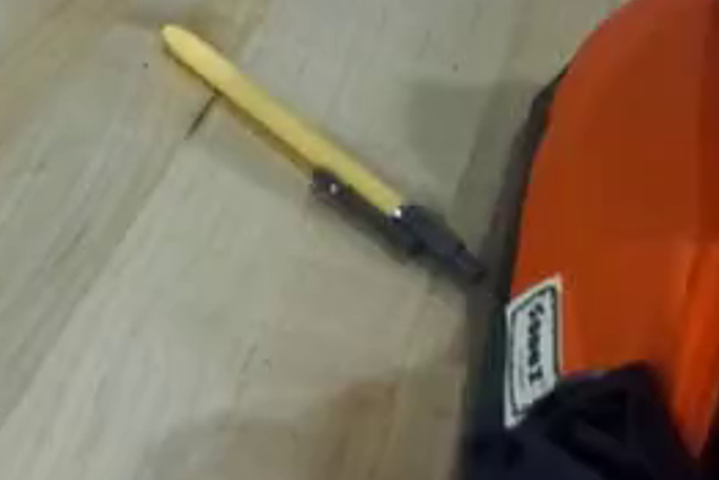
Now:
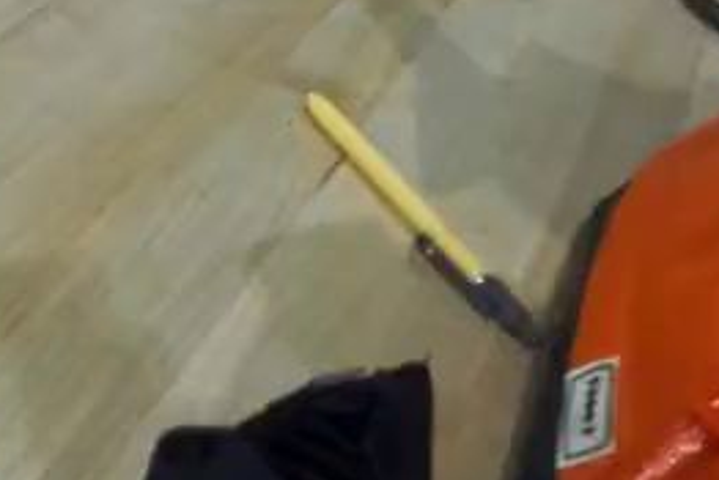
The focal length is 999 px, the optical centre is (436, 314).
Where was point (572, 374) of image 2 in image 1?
[512, 307]
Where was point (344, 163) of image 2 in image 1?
[217, 102]
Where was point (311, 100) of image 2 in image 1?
[170, 35]
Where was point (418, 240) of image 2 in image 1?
[317, 178]
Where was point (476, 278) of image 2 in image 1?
[393, 212]
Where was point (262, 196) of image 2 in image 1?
[116, 156]
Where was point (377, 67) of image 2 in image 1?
out of view
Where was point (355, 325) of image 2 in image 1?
[248, 292]
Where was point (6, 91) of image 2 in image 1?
out of view
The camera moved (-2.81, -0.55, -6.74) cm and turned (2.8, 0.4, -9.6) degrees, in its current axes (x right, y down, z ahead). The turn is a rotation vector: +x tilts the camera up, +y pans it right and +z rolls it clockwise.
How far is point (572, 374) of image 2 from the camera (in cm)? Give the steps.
Match in image 1: (512, 307)
Lens distortion: small
Corrected for the turn = (512, 307) rotated by (-2.8, -0.4, 9.6) degrees = (501, 368)
Shift in x = 501 - 572 = -71 px
Pixels from centre = 501 - 436 = 65 px
Depth = (focal length * move right - pixels from centre * move ahead) / shift = (999 * (-2.81) - 65 * (-6.74)) / (-71) = (-2807.19 - (-438.1)) / (-71) = -2369.09 / (-71) = 33.4 cm
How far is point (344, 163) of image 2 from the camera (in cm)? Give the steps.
Match in image 1: (217, 102)
Lens distortion: small
Corrected for the turn = (217, 102) rotated by (-2.8, -0.4, 9.6) degrees = (246, 118)
Shift in x = 246 - 344 = -98 px
Pixels from centre = 246 - 436 = -190 px
Depth = (focal length * move right - pixels from centre * move ahead) / shift = (999 * (-2.81) - (-190) * (-6.74)) / (-98) = (-2807.19 - 1280.6) / (-98) = -4087.79 / (-98) = 41.7 cm
